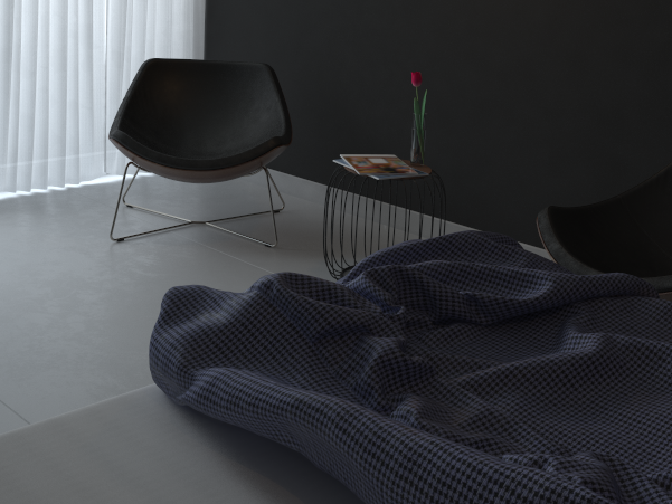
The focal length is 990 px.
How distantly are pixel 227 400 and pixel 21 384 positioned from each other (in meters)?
1.42

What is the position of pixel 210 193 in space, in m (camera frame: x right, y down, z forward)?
(-0.62, -0.28, 4.87)

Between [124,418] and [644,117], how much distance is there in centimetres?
246

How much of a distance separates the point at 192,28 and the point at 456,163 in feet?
5.68

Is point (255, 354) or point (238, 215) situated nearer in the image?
point (255, 354)

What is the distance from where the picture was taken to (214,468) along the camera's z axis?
1.60 m

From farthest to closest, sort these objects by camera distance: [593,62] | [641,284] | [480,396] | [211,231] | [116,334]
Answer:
[211,231] > [593,62] > [116,334] > [641,284] > [480,396]

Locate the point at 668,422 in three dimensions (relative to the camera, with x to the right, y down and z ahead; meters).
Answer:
(0.52, 0.26, 1.66)

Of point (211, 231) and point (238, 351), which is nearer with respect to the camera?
point (238, 351)

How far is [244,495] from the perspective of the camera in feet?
5.03

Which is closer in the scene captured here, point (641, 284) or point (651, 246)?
point (641, 284)

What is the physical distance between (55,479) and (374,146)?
3.12 m

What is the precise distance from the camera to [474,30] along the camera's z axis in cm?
398

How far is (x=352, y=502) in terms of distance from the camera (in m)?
1.54

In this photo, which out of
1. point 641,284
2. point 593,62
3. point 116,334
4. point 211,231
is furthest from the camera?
point 211,231

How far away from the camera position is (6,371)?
286 centimetres

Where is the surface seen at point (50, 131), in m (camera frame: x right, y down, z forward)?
(-1.39, -0.58, 4.71)

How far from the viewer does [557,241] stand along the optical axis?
9.91 ft

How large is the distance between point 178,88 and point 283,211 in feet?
2.48

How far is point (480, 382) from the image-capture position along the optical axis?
67.5 inches

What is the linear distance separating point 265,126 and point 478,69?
0.98 metres

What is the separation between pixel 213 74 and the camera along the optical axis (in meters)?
4.51

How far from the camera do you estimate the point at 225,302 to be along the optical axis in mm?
1802
